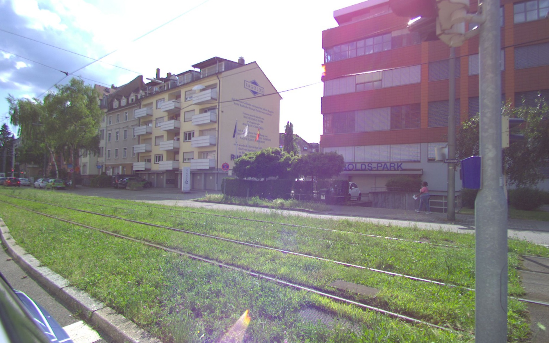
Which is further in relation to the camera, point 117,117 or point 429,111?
point 117,117

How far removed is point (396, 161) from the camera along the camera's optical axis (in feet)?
106

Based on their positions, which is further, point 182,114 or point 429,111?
point 182,114

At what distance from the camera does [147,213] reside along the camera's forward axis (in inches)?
442

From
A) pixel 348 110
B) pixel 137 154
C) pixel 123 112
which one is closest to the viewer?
pixel 348 110

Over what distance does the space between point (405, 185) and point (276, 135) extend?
889 inches

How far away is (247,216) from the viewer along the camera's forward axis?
11.3m

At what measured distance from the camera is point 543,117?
43.9 feet

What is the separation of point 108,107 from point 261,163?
1889 inches

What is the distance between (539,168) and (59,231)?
18.4 m

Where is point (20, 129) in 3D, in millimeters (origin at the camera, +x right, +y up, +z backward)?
(-37843, 6110, -42862)

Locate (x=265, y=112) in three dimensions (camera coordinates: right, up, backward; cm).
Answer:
(-132, 849, -4314)

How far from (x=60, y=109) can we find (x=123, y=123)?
46.3 feet

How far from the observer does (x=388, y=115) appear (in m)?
33.1

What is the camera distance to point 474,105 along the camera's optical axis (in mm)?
28895

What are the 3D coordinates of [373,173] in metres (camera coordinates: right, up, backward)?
(11.07, -0.17, -32.56)

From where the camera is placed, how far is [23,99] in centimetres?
4282

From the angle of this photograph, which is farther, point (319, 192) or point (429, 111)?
point (429, 111)

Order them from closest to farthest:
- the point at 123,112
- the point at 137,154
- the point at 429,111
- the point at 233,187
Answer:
the point at 233,187, the point at 429,111, the point at 137,154, the point at 123,112

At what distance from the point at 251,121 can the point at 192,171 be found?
1058cm

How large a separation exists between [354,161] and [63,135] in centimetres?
3884

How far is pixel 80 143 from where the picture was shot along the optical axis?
4361cm

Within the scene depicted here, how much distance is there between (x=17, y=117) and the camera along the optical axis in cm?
4151
